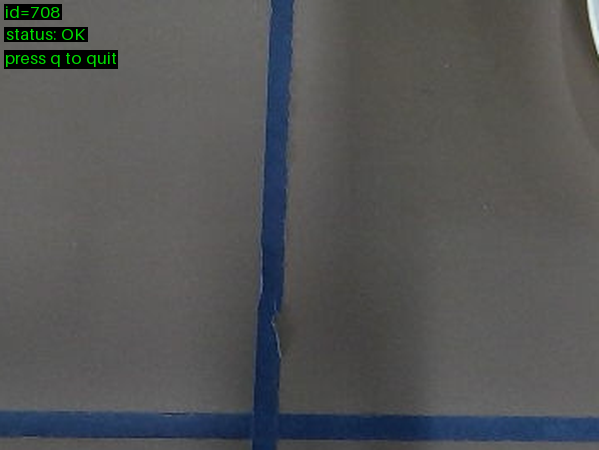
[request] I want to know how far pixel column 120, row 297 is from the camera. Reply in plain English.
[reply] 12 inches, roughly.
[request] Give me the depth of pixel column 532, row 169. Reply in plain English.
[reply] Looks like 13 inches.
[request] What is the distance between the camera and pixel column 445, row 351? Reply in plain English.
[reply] That's 13 inches.
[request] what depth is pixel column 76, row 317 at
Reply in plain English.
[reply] I'd estimate 12 inches.
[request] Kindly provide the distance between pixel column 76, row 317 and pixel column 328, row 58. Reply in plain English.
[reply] Approximately 6 inches.
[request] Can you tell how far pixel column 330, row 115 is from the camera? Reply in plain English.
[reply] I'd say 13 inches.
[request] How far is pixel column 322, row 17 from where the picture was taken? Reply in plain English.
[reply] I'd say 13 inches.
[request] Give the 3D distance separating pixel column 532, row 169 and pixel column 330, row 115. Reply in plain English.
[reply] They're about 4 inches apart.
